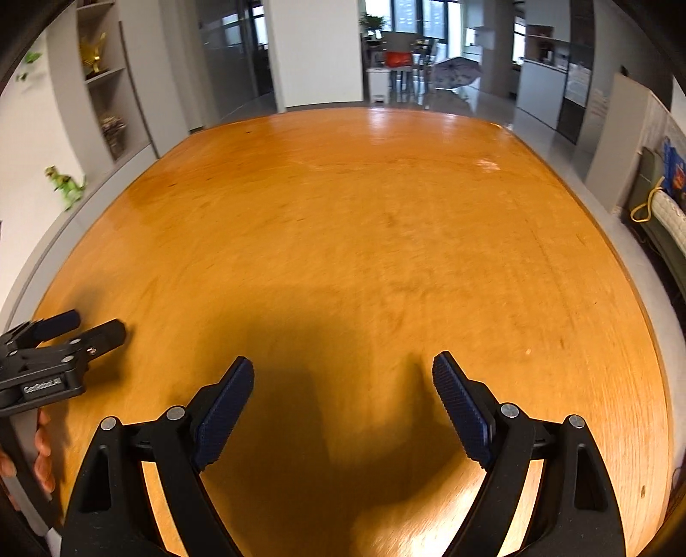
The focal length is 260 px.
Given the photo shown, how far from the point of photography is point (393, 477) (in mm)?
91

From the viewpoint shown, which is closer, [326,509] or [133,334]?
[326,509]

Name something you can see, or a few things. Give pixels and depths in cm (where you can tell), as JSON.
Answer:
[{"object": "open umbrella", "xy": [455, 71]}, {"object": "bare orange wooden table", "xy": [365, 223], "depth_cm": 19.4}]

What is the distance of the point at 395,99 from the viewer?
2.294m

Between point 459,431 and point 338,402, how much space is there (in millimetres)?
58

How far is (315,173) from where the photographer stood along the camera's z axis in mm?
253

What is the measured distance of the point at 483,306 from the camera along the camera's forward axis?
14.1cm

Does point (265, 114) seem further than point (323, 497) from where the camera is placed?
Yes

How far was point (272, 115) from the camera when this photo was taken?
45.7 centimetres

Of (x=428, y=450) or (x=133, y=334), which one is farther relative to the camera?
(x=133, y=334)

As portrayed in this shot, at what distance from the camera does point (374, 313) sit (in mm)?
144

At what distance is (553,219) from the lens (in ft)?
0.634

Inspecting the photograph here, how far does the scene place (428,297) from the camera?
149 mm

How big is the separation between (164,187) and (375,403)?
1.235 ft

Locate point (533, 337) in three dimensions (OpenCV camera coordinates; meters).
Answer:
(0.114, 0.029, 0.124)

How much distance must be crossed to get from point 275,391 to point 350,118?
1.445 feet

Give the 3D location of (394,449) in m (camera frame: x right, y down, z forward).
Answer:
(0.023, 0.071, 0.099)

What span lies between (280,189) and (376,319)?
16.6 centimetres
